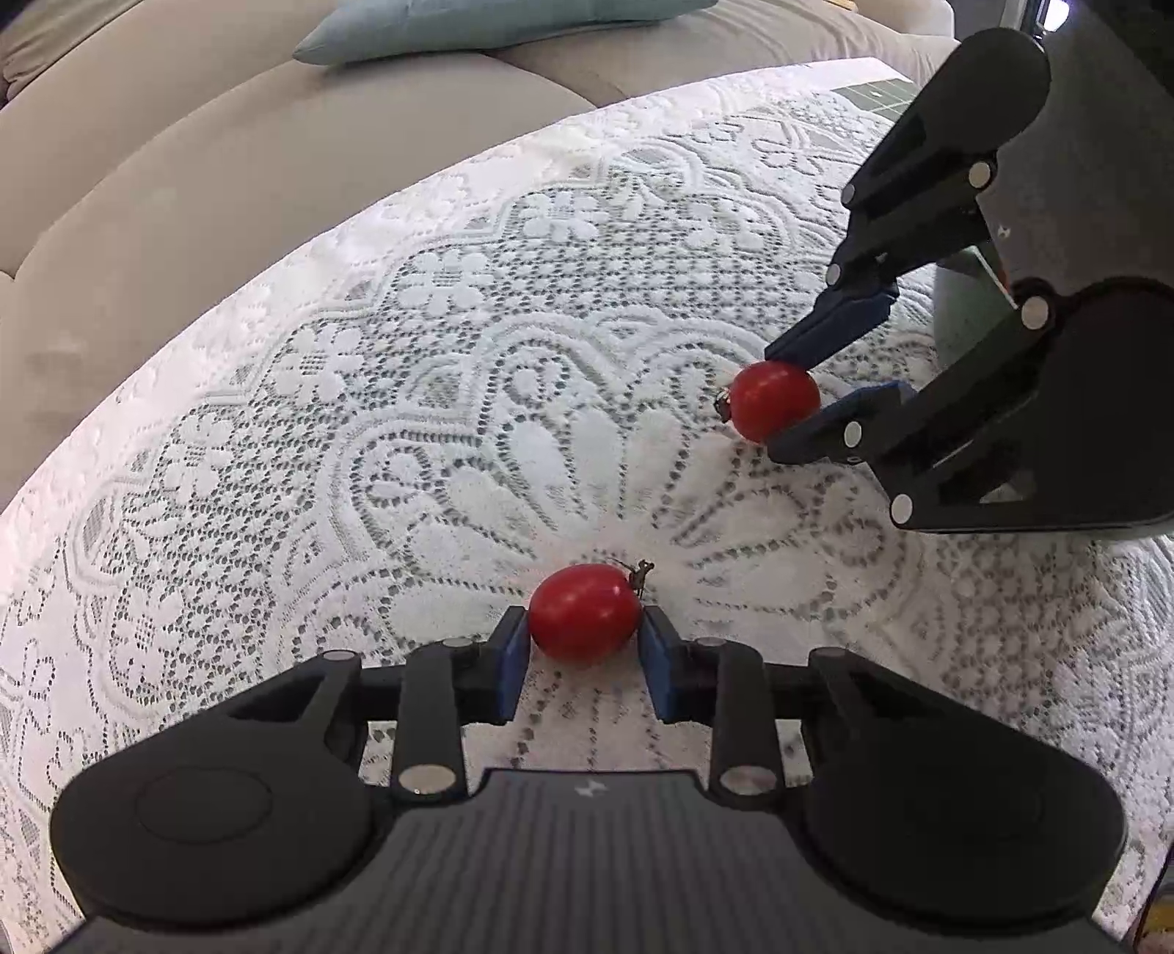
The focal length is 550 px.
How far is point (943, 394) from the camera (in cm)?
10.1
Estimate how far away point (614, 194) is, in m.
0.277
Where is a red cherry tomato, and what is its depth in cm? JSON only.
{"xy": [585, 610], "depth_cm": 14.9}
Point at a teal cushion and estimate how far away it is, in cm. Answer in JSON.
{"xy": [430, 34], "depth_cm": 39.3}
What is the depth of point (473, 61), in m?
0.422
